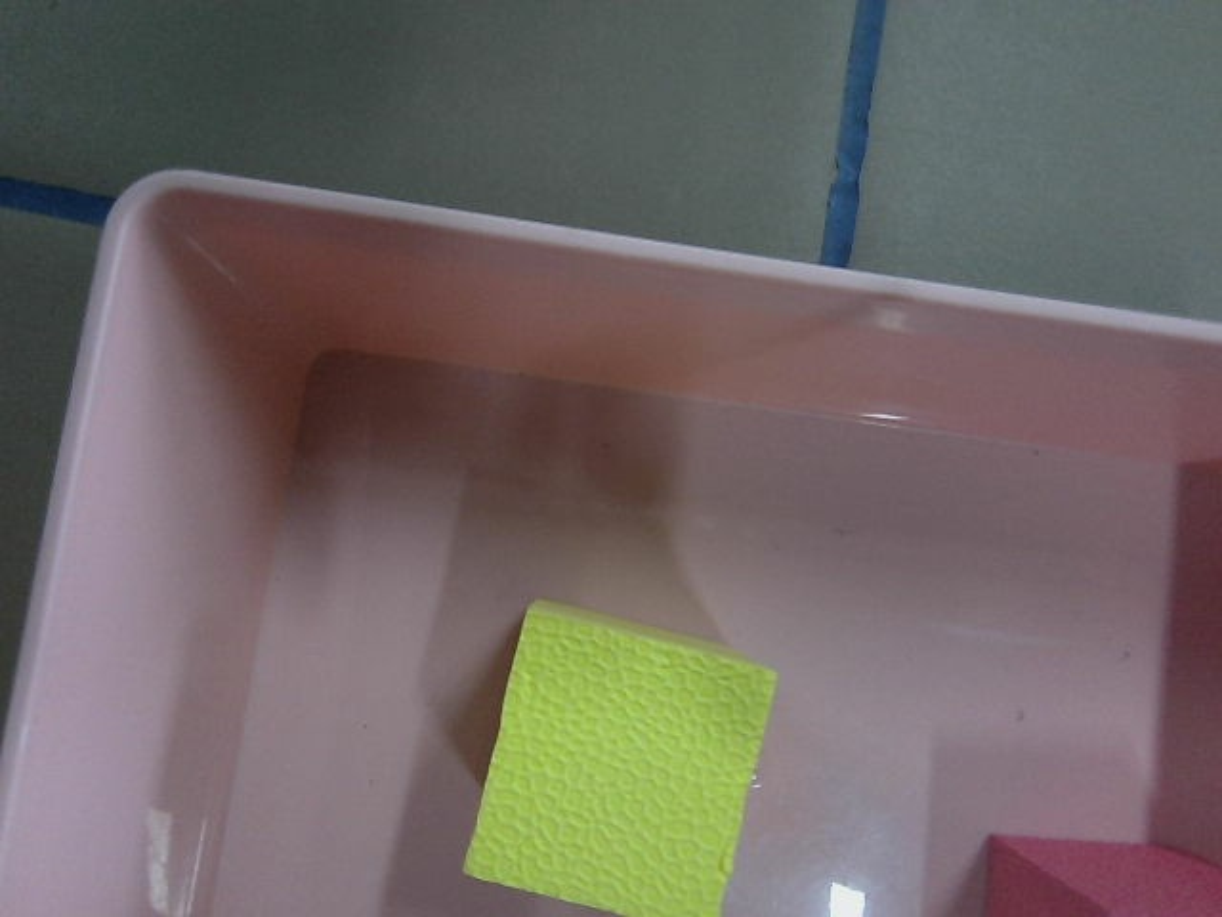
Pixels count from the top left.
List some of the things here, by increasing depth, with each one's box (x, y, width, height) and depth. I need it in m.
yellow foam block: [466, 602, 311, 315], 0.208 m
red foam block: [987, 837, 235, 80], 0.248 m
pink plastic bin: [0, 174, 1222, 743], 0.274 m

